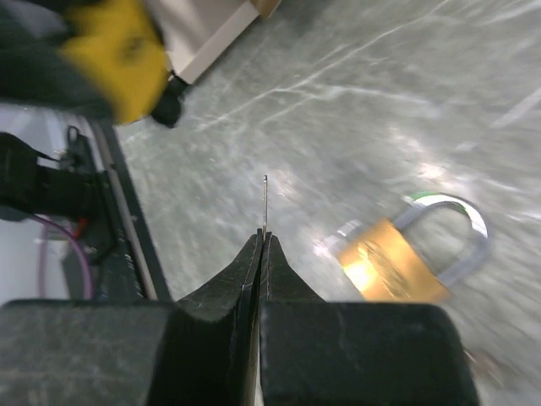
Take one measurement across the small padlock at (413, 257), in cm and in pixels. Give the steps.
True size ~ 10.0 cm
Endpoints: (362, 293), (479, 213)
Size in the image = sqrt((479 - 362)**2 + (293 - 213)**2) = 142 px
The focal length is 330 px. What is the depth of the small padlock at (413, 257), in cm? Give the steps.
Depth = focal length * true size / size in the image = 330 * 10.0 / 142 = 23.2 cm
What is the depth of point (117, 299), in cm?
39.8
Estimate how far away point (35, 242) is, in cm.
51.6
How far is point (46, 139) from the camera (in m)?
0.561
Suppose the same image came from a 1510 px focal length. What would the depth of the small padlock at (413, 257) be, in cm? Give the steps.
Depth = focal length * true size / size in the image = 1510 * 10.0 / 142 = 106.3 cm
